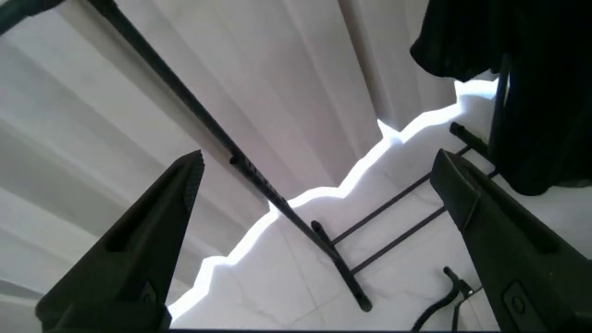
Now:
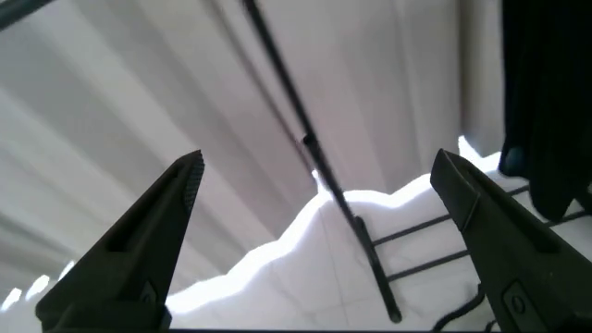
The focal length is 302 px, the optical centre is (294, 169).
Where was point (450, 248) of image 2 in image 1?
[401, 228]
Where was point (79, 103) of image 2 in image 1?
out of view
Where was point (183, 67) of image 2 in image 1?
[105, 113]
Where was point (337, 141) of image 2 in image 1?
[275, 153]
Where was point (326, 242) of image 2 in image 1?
[289, 253]
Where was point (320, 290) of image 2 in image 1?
[293, 301]
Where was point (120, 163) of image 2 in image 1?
[58, 221]
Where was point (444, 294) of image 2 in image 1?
[404, 272]
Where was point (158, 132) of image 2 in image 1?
[93, 182]
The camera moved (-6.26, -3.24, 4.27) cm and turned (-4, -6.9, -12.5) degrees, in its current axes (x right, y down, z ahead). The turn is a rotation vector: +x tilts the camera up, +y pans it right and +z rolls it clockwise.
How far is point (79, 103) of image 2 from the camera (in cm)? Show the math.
In image 1: out of view, so can't triangulate
Estimated depth ≈ 71.9 cm
